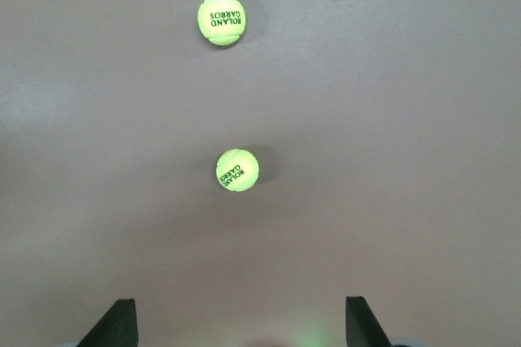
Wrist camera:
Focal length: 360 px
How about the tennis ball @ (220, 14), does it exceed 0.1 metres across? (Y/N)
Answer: N
